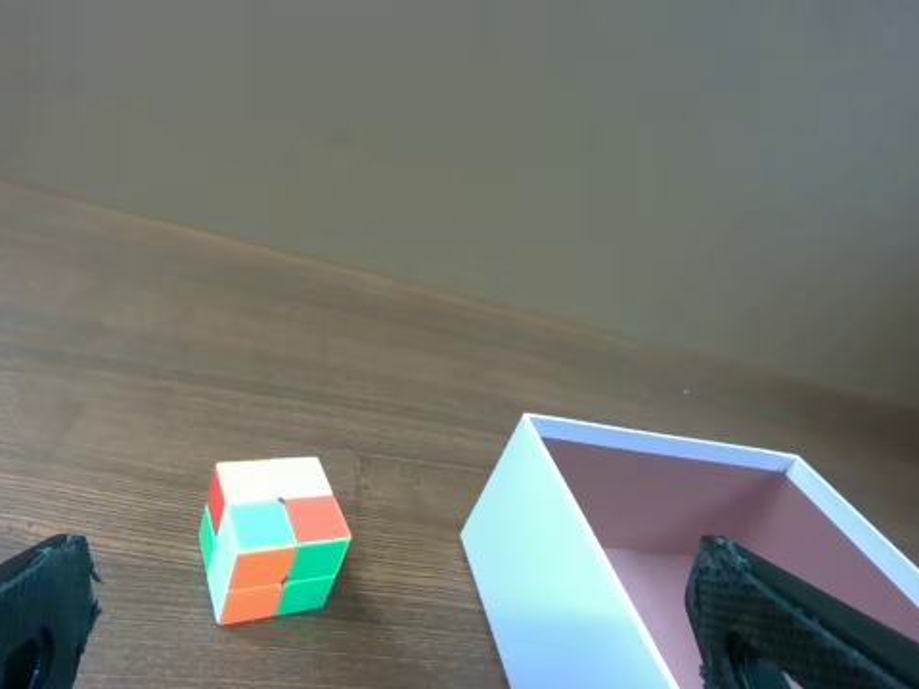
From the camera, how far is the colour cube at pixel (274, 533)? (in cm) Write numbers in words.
twenty-five centimetres

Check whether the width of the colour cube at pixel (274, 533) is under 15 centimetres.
yes

